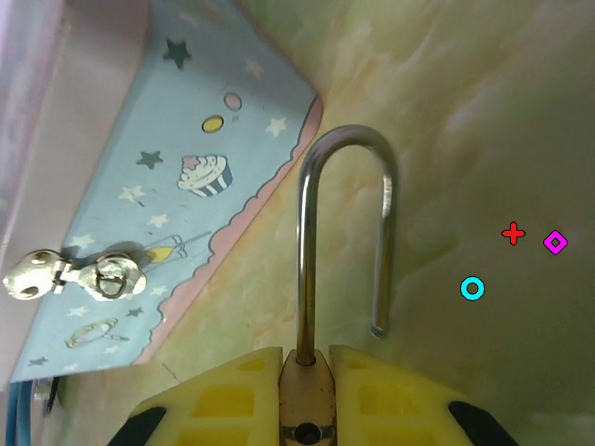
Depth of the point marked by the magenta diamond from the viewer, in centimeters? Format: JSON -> {"result_cm": 7.1}
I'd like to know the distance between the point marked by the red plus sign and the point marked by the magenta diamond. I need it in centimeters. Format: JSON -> {"result_cm": 0.8}
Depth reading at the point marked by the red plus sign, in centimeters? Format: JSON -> {"result_cm": 7.6}
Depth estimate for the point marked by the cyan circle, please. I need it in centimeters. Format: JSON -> {"result_cm": 8.1}
